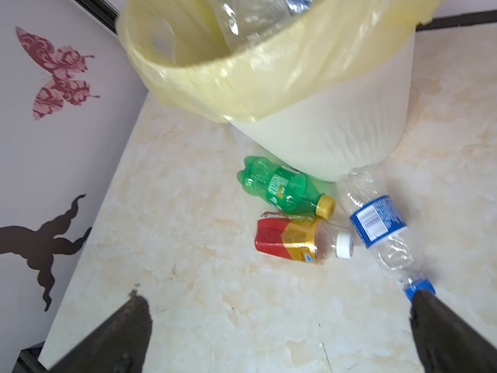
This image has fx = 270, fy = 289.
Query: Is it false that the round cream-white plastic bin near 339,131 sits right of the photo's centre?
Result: no
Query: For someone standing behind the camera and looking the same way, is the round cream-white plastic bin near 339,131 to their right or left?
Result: right
